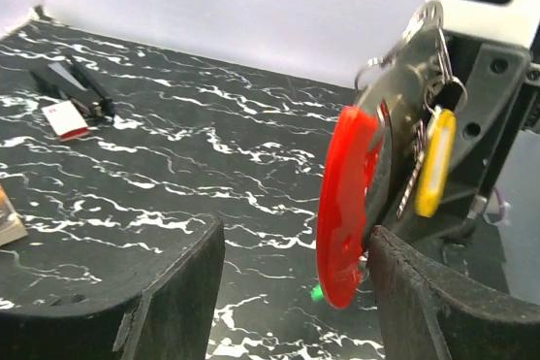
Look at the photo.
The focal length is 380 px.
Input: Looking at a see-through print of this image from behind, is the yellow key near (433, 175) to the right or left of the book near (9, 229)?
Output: left
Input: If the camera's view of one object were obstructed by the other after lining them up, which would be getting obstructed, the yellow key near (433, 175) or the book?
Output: the book
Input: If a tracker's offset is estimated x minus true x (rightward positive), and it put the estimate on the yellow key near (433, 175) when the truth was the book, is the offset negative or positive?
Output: positive
